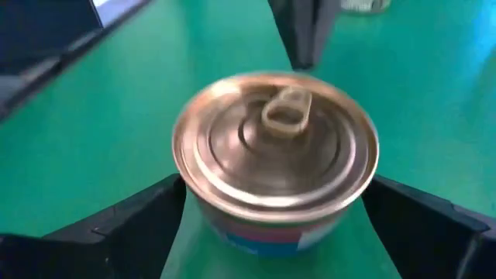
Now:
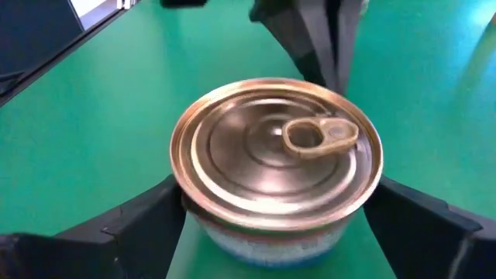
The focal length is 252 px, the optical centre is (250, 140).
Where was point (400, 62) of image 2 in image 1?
[417, 58]
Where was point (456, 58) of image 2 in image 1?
[472, 56]
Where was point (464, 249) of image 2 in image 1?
on the gripper
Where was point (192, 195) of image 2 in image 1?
moved
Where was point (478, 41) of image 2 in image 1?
out of view
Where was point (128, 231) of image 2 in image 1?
on the gripper
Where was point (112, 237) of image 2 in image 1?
on the gripper
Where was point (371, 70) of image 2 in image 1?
[390, 65]
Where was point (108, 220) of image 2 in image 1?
on the gripper
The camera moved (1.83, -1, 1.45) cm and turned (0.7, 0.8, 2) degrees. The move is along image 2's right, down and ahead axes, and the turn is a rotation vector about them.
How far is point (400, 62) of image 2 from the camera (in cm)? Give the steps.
Same point in image 1: (417, 58)
Lens distortion: small
With the camera's turn undone = (417, 58) rotated by (-0.7, -0.8, -2) degrees = (408, 56)
Disparity in x = 408 - 400 = 8 px, too small to triangulate
Depth by eye ≈ 23.6 cm
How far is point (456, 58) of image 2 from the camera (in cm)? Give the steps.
Same point in image 1: (472, 56)
Lens distortion: small
With the camera's turn undone = (472, 56) rotated by (-0.7, -0.8, -2) degrees = (462, 53)
Disparity in x = 462 - 456 = 6 px, too small to triangulate
Depth by eye ≈ 24.0 cm
